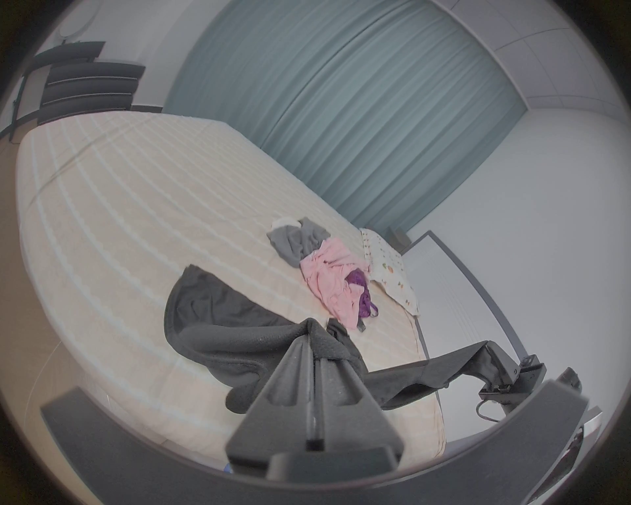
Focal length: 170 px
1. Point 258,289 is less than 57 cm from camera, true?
Yes
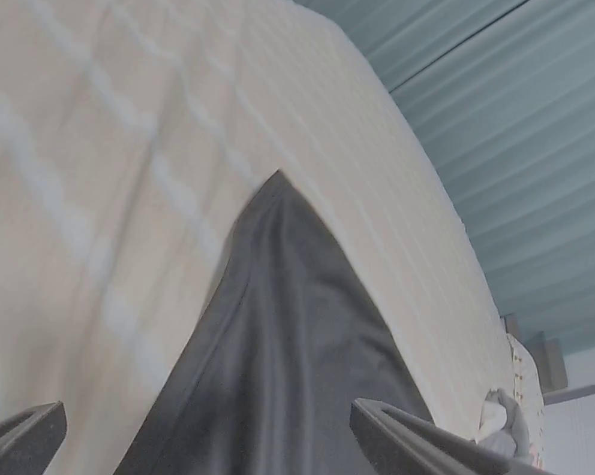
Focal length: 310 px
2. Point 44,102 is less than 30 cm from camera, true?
Yes
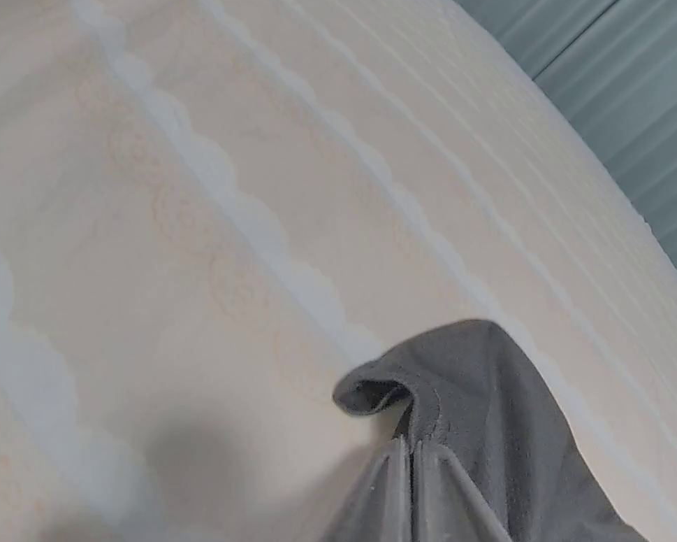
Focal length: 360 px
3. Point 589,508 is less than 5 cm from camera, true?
No
